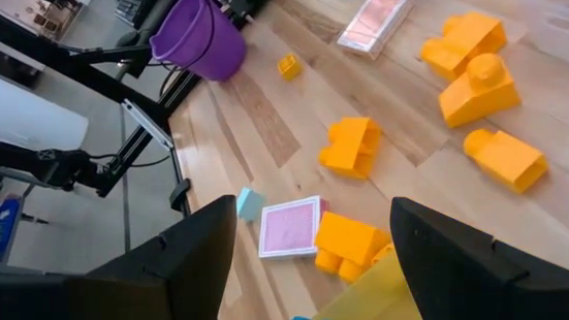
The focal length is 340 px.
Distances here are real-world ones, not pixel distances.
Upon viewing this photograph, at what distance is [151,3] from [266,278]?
99.5 cm

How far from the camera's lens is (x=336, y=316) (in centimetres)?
29.0

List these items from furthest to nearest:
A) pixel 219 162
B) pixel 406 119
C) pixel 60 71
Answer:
pixel 60 71, pixel 219 162, pixel 406 119

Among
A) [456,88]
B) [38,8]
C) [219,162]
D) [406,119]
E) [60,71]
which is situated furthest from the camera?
[38,8]

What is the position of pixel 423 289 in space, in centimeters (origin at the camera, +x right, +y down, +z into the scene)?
(3.6, 3.3, 8.7)

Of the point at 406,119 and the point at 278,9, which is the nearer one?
the point at 406,119

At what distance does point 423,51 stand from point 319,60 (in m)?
0.19

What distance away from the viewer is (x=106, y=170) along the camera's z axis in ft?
2.81

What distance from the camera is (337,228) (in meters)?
0.35

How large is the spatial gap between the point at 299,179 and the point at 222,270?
1.188 ft

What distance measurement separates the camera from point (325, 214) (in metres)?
0.36

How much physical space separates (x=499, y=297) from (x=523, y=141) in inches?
11.45

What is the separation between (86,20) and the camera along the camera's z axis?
15.083 ft

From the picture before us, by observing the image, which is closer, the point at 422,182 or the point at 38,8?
the point at 422,182

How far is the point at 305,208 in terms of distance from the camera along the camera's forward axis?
40.2cm

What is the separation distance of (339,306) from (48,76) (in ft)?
20.50

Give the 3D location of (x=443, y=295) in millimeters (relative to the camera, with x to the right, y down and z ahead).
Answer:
(37, 31, 78)

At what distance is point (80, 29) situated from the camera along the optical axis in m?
4.58

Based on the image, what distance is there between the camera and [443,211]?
1.032ft

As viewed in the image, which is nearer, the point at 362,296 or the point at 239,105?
the point at 362,296

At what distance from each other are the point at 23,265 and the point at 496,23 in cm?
491.6

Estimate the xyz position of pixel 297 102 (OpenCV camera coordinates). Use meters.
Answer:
(0.021, -0.088, 0.516)

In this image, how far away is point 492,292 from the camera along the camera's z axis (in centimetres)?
6.3
